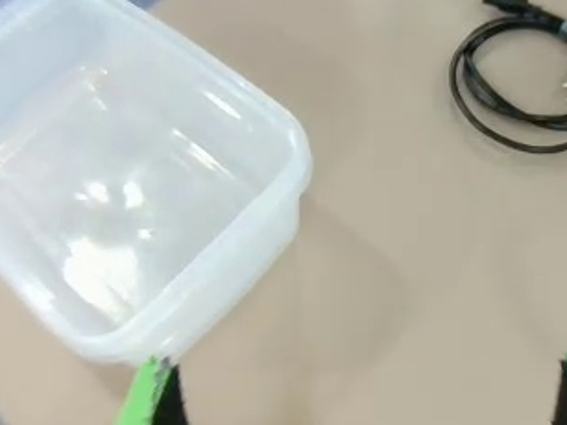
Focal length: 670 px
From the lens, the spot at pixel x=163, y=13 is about 68.6 centimeters away.
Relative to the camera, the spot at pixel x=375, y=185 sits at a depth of 54.6 centimeters.
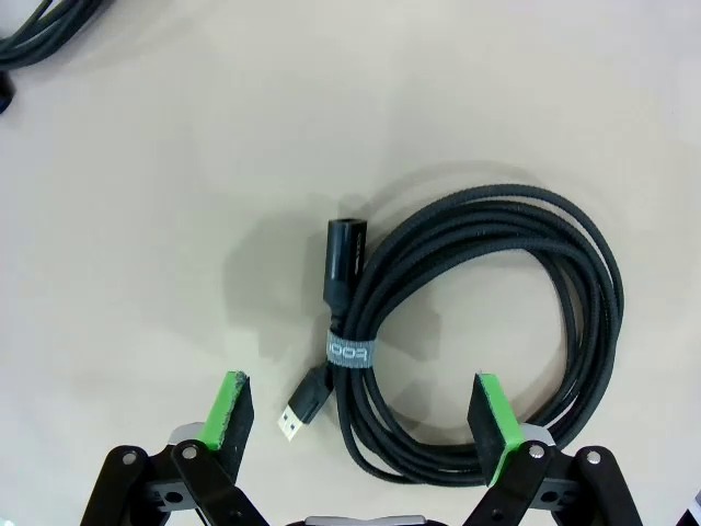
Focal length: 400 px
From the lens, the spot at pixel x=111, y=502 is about 6.8 centimeters away.
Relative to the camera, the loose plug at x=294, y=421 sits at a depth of 17.6 centimeters.
